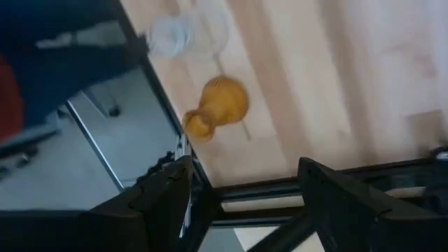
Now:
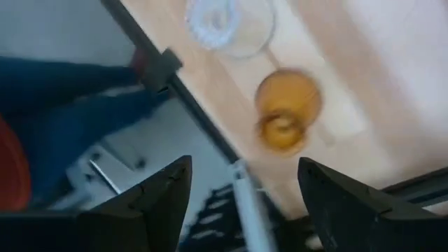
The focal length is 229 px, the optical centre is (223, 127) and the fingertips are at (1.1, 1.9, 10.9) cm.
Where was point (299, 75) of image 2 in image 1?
[234, 83]
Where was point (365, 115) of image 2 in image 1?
[273, 126]
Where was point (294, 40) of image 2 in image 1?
[237, 54]
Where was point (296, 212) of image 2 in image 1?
[216, 182]
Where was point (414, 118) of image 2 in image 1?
[304, 135]
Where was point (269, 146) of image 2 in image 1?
[192, 131]
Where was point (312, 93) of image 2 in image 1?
[240, 100]
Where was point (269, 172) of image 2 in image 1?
[200, 147]
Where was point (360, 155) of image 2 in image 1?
[266, 152]
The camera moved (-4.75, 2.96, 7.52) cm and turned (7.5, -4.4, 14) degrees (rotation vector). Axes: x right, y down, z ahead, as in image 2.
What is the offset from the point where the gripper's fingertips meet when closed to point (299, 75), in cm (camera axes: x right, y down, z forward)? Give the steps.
In image 1: (234, 83)
Lens distortion: small
Corrected for the turn = (234, 83) rotated by (-7.5, 4.4, -14) degrees = (244, 110)
Shift in x = 244 − 299 = -55 px
Pixels from centre = 244 − 223 = 21 px
Depth = (focal length × move right − pixels from centre × move ahead) / shift = (229 × (-4.75) − 21 × 7.52) / (-55) = (-1087.75 − 157.92) / (-55) = -1245.67 / (-55) = 22.6 cm
Right of the camera = (x − centre x) × depth / focal length = (299 − 223) × 22.6 / 229 = 7.5 cm
Down from the camera = (y − centre y) × depth / focal length = (75 − 127) × 22.6 / 229 = -5.1 cm
Offset = (right, down, depth) − fingertips = (7.5, -5.1, 22.6) − (1.1, 1.9, 10.9) = (6.4, -7.0, 11.7) cm
Between the fingers? no
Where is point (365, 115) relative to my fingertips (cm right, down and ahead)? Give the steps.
In image 1: (273, 126)
Lens distortion: small
Corrected for the turn = (273, 126) rotated by (-7.5, 4.4, -14) degrees = (294, 142)
Shift in x = 294 − 365 = -71 px
Pixels from centre = 294 − 223 = 71 px
Depth = (focal length × move right − pixels from centre × move ahead) / shift = (229 × (-4.75) − 71 × 7.52) / (-71) = (-1087.75 − 533.92) / (-71) = -1621.67 / (-71) = 22.8 cm
Right of the camera ≈ 14.3 cm
Down from the camera ≈ -1.2 cm
Offset = (right, down, depth) − fingertips = (14.3, -1.2, 22.8) − (1.1, 1.9, 10.9) = (13.2, -3.1, 11.9) cm
Between the fingers? no
